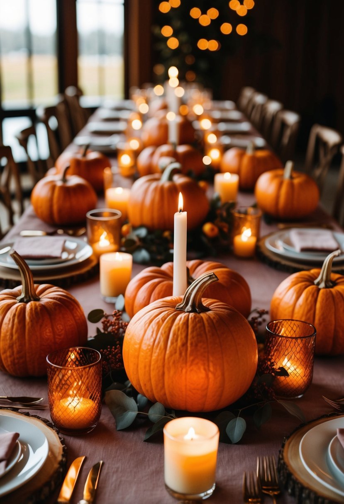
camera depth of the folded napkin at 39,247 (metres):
1.946
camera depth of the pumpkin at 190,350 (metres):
1.295
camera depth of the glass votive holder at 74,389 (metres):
1.272
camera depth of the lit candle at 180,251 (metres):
1.352
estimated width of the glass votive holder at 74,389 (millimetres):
76
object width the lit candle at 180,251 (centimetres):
1.9
